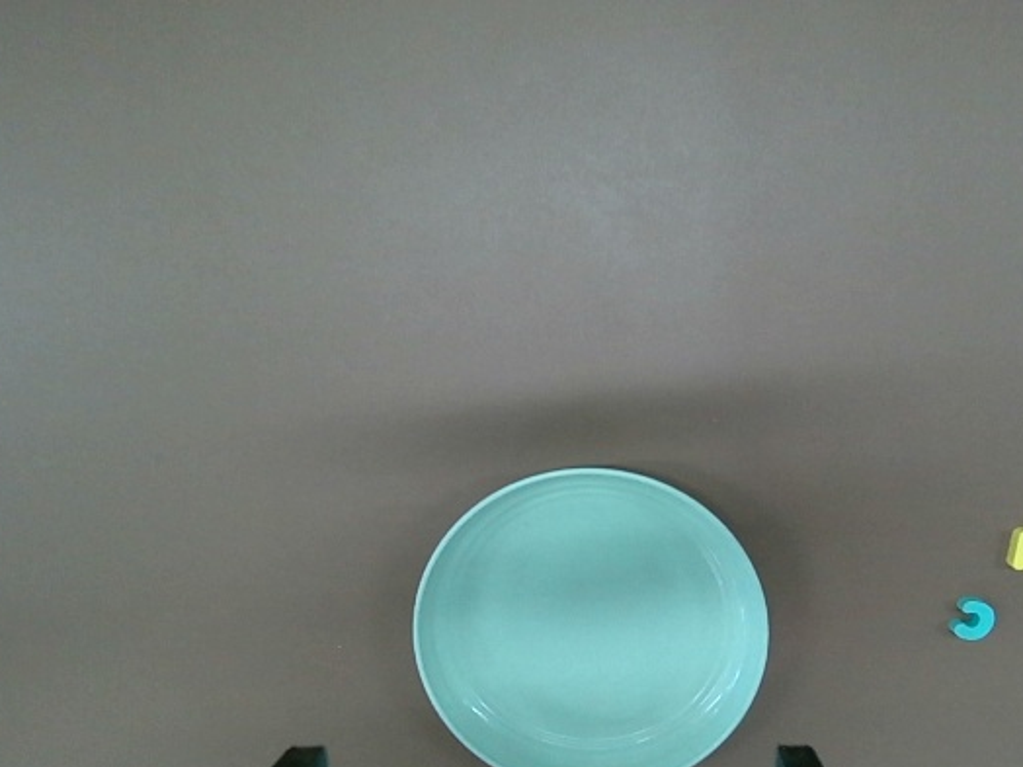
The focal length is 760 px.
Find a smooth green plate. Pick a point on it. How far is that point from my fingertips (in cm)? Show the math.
Where the fingertips would meet: pixel (554, 762), depth ≈ 16.4 cm
Smooth green plate: pixel (592, 619), depth ≈ 44.0 cm
Forward = object depth - fingertip depth = 44.0 - 16.4 = 27.6 cm
Right of the fingertips ≈ 0.5 cm
Down from the fingertips ≈ 2.1 cm
Total distance = sqrt(forward^2 + right^2 + down^2) = sqrt(27.6^2 + 0.5^2 + 2.1^2) = 27.7 cm
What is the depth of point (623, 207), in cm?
39.1
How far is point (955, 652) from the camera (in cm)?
44.8
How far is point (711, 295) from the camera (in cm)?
40.1
